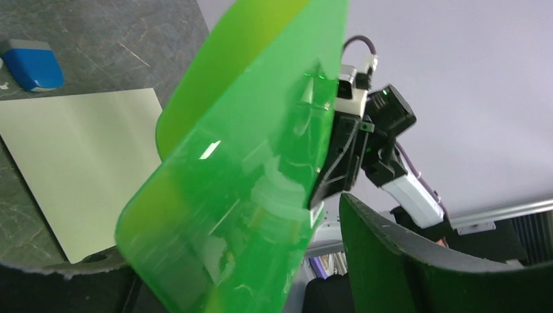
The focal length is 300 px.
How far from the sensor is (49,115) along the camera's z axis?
33.4cm

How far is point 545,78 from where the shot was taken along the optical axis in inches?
28.48

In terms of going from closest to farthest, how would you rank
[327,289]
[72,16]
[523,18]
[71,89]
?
[71,89], [72,16], [523,18], [327,289]

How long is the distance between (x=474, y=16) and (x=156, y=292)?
91.2 cm

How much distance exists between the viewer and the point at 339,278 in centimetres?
94.2

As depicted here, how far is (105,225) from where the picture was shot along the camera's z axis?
361mm

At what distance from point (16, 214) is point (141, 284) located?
306 millimetres

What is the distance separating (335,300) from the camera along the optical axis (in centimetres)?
86.2

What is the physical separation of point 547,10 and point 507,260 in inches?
28.50

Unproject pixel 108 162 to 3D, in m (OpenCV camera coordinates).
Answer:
(-0.223, 0.008, 0.393)

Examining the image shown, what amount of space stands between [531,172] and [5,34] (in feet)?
3.666

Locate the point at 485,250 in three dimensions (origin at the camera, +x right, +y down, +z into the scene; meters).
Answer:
(0.696, 0.313, 0.958)

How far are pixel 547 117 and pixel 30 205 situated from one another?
3.485 ft

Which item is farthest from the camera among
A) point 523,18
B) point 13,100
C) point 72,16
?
point 523,18

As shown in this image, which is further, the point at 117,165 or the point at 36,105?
the point at 117,165

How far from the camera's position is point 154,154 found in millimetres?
476

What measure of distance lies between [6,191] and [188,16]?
605 mm

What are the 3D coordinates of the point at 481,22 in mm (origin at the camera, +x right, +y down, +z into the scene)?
(510, -332, 719)

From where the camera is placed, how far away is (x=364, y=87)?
0.363m

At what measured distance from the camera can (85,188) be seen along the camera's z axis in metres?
0.351

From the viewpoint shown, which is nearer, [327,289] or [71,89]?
[71,89]

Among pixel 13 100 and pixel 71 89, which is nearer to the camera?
pixel 13 100

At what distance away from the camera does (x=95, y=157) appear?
37.6 cm
